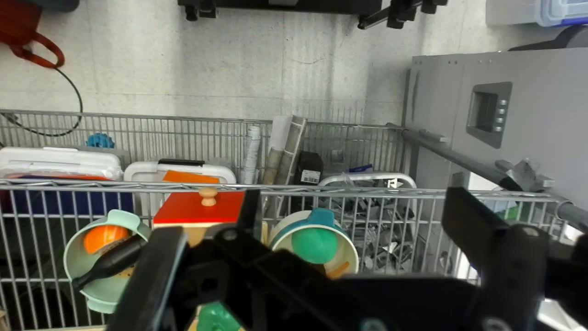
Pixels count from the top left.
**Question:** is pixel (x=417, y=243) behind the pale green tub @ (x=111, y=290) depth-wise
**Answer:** Yes

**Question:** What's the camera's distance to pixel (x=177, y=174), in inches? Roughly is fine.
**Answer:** It's roughly 34 in from the lens.

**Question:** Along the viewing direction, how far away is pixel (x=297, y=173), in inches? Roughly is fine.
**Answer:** I'd estimate 39 in.

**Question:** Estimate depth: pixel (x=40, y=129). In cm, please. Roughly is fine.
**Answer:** It's about 109 cm away.

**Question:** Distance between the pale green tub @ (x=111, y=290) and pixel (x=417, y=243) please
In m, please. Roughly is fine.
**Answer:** Around 0.82 m, point to point.

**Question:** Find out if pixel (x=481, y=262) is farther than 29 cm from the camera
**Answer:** No

